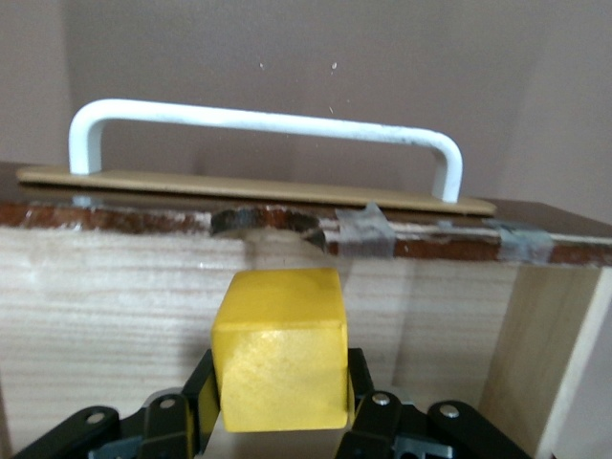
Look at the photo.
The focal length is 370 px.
> Compare the depth of the spot at (511,324) and the block at (278,348); which is closer to the camera?
a) the block at (278,348) b) the spot at (511,324)
a)
> How far off is the handle at (259,120) from whoever took this picture?
a) 9.5 cm b) 22.1 cm c) 14.5 cm d) 6.3 cm
c)
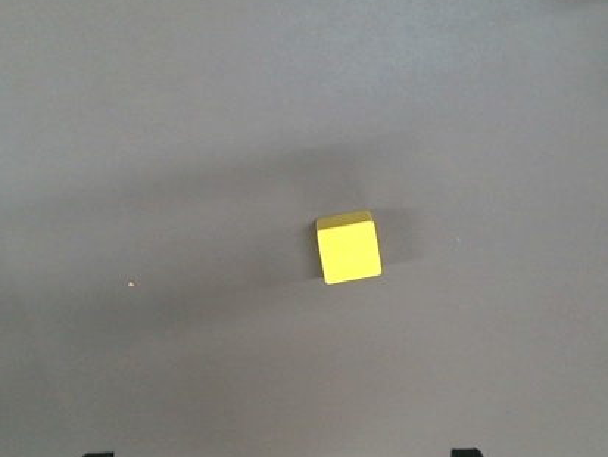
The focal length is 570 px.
> How far off is the block at (348,249) from whoever took this picture?
a) 47.8 cm b) 25.5 cm
a)
